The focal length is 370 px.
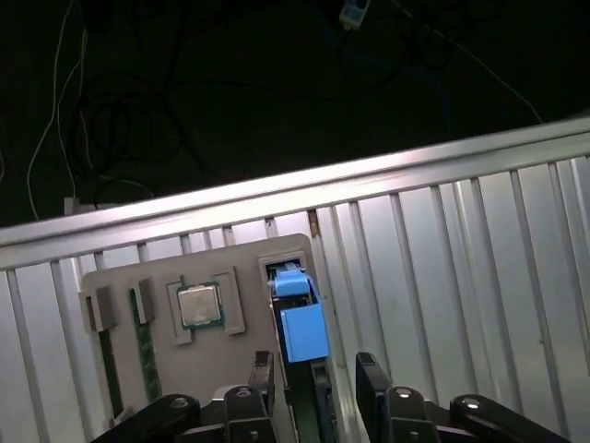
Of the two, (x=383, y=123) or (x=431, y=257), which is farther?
(x=383, y=123)

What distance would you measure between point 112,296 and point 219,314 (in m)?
0.097

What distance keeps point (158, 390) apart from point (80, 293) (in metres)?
0.107

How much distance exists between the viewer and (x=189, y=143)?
1171 millimetres

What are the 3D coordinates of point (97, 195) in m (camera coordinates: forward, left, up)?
(1.165, 0.636, 0.100)

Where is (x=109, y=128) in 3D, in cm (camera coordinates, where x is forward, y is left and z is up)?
(116.6, 59.9, 31.5)

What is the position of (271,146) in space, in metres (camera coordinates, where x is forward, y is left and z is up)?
(1.181, 0.076, 0.259)

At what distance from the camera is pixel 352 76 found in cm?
119.5

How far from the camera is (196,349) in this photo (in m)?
0.327

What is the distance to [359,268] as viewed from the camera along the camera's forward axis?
13.54 inches

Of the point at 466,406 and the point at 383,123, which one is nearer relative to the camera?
the point at 466,406

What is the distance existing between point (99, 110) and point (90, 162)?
0.564 ft

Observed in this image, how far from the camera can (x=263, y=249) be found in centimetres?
33.1

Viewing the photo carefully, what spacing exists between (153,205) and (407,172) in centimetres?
24.0

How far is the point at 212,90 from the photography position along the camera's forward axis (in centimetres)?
117.3

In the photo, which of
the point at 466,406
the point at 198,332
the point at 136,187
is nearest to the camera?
the point at 466,406

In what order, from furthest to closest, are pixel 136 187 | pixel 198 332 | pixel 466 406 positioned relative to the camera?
pixel 136 187 → pixel 198 332 → pixel 466 406

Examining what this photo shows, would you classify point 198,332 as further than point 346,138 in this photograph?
No

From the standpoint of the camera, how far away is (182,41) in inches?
45.98

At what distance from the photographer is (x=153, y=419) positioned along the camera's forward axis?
0.309 feet

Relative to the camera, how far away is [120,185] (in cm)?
116.6

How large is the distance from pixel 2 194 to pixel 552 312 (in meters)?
1.453

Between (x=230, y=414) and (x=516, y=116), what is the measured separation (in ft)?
4.682
